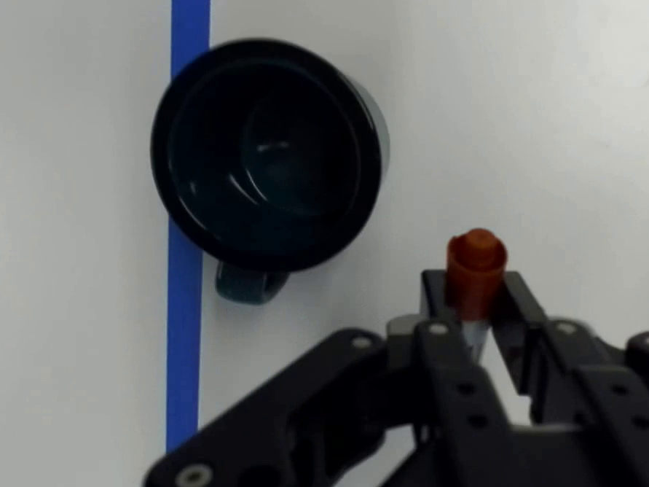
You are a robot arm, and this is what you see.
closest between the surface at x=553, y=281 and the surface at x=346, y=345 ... the surface at x=346, y=345
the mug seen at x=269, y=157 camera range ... 31.5 centimeters
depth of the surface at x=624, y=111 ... 28.2 centimeters
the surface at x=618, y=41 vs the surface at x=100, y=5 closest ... the surface at x=618, y=41
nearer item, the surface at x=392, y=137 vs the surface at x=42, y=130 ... the surface at x=392, y=137
